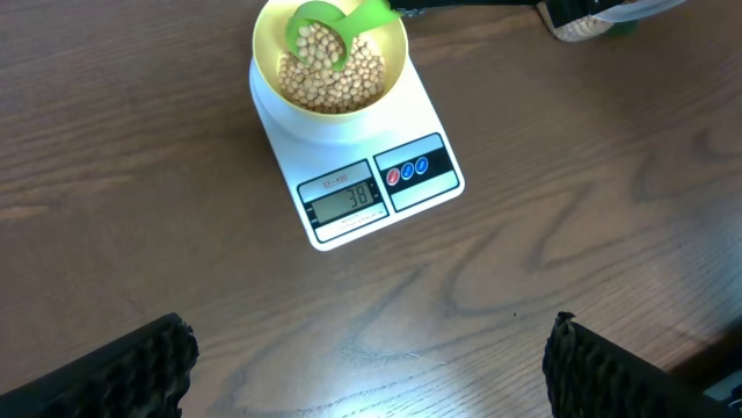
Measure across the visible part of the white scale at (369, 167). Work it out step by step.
Physical span ≈ 14.9 cm
Edges: (277, 160), (428, 98)
Span in the image = √((428 − 277)² + (160 − 98)²) = 163 px
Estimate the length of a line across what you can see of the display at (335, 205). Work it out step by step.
Physical span ≈ 5.0 cm
Edges: (316, 213), (368, 192)
Span in the image = √((368 − 316)² + (213 − 192)²) = 56 px
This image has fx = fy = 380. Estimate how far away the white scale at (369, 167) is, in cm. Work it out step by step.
Distance = focal length × physical span ÷ span in the image = 380 × 14.9 ÷ 163 = 34.7 cm
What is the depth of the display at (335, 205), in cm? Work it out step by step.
Distance = focal length × physical span ÷ span in the image = 380 × 5.0 ÷ 56 = 33.9 cm
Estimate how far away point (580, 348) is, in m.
0.086
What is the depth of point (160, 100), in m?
0.348
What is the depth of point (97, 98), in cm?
34.2
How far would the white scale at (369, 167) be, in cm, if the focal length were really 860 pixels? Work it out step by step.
Distance = focal length × physical span ÷ span in the image = 860 × 14.9 ÷ 163 = 78.6 cm
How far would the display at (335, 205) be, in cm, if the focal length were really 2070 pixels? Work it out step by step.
Distance = focal length × physical span ÷ span in the image = 2070 × 5.0 ÷ 56 = 184.8 cm
